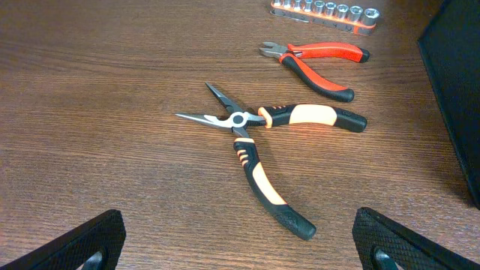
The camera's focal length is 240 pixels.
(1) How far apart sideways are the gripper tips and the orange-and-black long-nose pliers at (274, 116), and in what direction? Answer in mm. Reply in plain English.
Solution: The off-center distance of the orange-and-black long-nose pliers at (274, 116) from the gripper centerline is 29 mm right.
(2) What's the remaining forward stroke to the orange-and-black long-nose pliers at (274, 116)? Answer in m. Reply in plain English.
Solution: The gripper's remaining advance to be level with the orange-and-black long-nose pliers at (274, 116) is 0.125 m.
